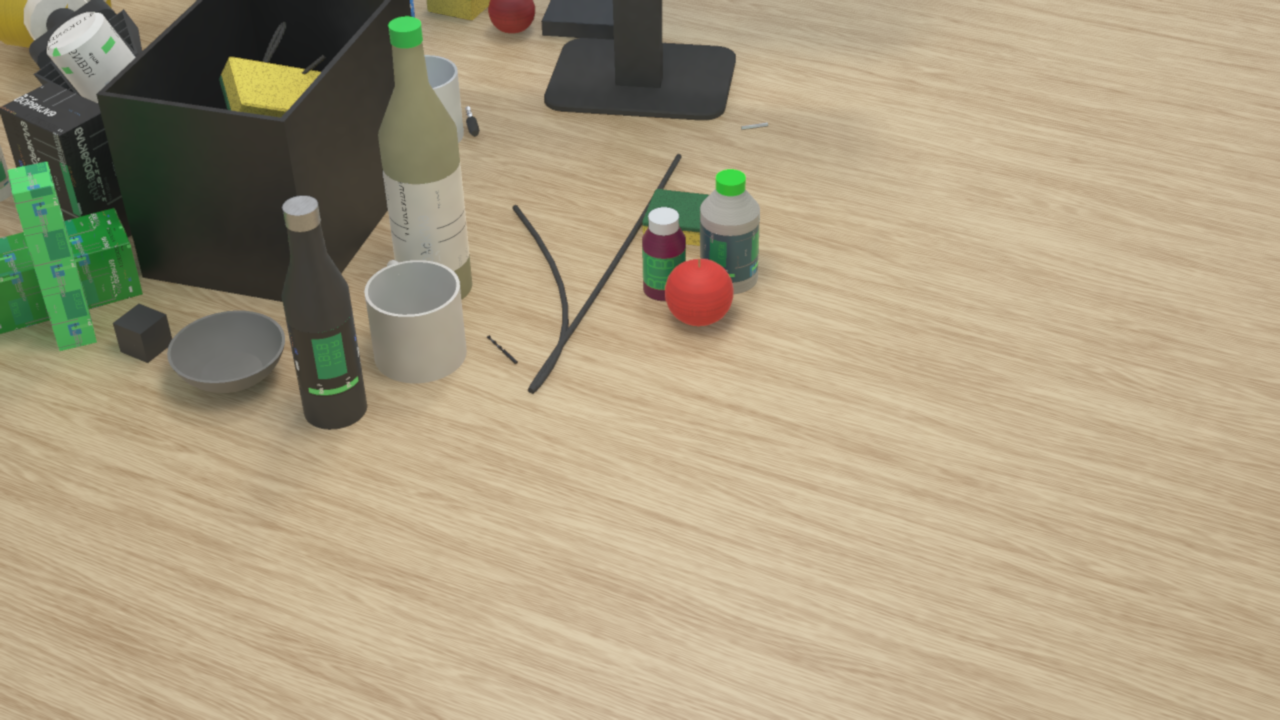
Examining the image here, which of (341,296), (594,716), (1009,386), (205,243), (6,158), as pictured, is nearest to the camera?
(594,716)

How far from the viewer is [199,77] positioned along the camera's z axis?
1.799 metres

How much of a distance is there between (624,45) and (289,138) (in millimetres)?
539

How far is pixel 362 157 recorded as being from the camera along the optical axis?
176.8 centimetres

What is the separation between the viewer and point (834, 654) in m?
1.349

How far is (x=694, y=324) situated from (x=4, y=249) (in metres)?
0.699

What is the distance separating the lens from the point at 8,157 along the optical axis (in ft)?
6.423

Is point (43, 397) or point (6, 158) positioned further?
point (6, 158)

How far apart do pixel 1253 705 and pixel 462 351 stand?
0.781 m

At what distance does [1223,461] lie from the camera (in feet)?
4.977

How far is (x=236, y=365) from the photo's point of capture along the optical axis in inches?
64.72

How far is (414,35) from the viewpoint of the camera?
1.551m

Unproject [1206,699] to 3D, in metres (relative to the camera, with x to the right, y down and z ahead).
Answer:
(0.440, 0.264, 1.307)

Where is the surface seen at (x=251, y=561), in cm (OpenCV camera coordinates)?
(-33.3, 17.3, 144.2)

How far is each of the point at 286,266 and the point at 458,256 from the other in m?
0.174

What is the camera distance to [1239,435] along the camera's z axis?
1544mm

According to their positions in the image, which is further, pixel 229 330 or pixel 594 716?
pixel 229 330
